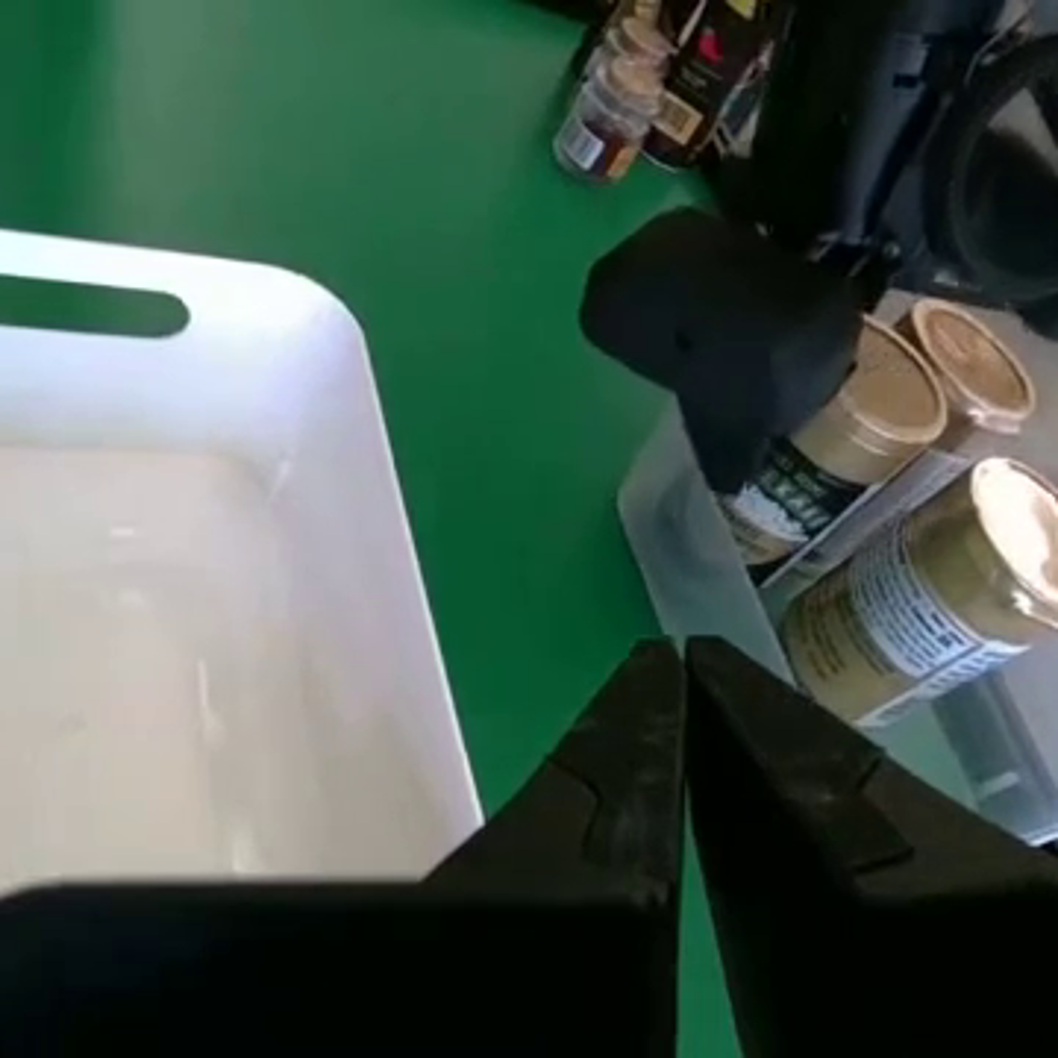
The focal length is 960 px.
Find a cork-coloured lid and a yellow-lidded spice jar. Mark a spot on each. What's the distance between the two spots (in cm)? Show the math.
Cork-coloured lid: pixel (977, 365), depth: about 35.0 cm
Yellow-lidded spice jar: pixel (977, 577), depth: about 30.0 cm
Gap in the image plane: about 7.8 cm
Depth gap = 35.0 - 30.0 = 5.0 cm
Distance = sqrt(gap in the image plane^2 + depth gap^2) = sqrt(7.8^2 + 5.0^2) = 9.3 cm
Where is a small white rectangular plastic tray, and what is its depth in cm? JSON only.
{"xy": [63, 656], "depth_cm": 25.9}
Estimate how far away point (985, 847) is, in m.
0.060
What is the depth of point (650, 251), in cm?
23.2
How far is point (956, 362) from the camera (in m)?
0.343
